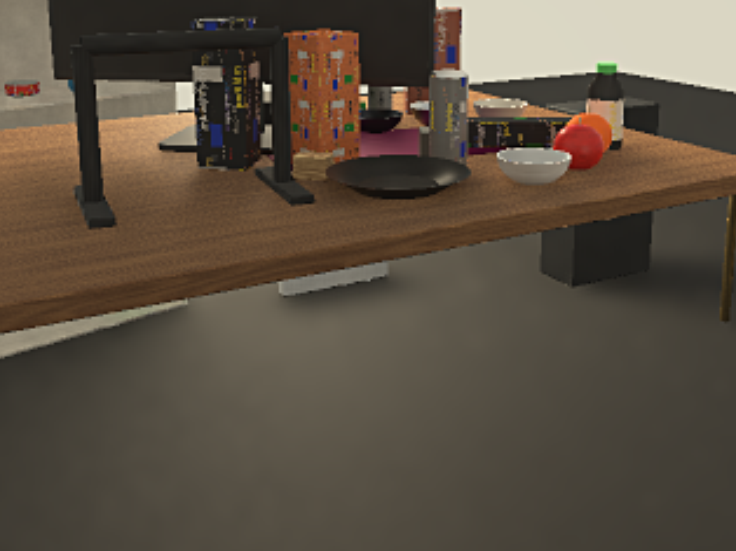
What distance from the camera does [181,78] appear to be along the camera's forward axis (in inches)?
58.04

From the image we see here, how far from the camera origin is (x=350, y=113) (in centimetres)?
131.3

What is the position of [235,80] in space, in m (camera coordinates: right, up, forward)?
(-0.178, 0.262, 1.284)

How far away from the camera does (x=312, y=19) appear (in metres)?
1.406

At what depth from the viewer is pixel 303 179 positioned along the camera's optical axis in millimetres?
1276

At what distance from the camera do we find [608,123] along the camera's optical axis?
136.1 cm

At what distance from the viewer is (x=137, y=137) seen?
154.6 centimetres

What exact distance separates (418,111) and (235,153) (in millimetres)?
374

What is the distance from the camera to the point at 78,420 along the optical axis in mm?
2237

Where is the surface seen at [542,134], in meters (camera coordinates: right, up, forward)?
(0.262, 0.212, 1.431)

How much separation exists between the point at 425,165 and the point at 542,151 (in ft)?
0.523

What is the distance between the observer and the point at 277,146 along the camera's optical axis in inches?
47.24

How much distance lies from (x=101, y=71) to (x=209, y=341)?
124.2 cm
